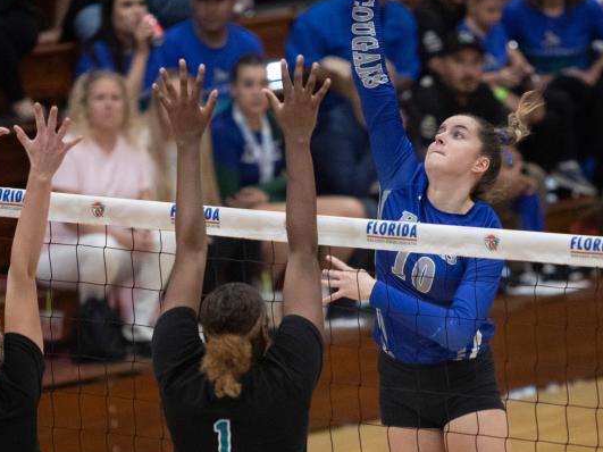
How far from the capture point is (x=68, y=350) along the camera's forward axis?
18224 millimetres

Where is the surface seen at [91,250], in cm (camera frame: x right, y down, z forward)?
(-115, 13, 1775)

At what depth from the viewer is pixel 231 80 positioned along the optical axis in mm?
19519

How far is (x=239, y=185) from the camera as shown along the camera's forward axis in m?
19.0

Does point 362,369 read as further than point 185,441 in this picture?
Yes

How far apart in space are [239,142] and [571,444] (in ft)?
8.93

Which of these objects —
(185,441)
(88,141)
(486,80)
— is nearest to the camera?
(185,441)

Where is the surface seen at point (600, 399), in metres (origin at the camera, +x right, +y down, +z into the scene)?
(1.86, 1.08, 20.26)

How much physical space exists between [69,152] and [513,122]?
6465 mm

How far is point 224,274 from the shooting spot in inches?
713

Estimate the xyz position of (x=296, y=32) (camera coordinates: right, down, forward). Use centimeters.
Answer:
(-3, -123, 2067)

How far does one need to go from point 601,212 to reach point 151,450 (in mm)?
4393

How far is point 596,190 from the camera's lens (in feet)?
72.5

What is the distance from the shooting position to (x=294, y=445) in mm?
8668

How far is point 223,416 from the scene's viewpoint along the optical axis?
336 inches

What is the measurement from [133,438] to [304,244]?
29.4ft

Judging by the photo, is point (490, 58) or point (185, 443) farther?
point (490, 58)

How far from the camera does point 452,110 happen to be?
1981 centimetres

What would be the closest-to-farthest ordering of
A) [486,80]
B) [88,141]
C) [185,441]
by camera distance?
[185,441], [88,141], [486,80]

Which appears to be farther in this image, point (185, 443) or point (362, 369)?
point (362, 369)

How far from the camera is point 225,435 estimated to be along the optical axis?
8.56 m

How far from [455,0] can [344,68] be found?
2846 millimetres

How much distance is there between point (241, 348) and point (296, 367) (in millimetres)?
204
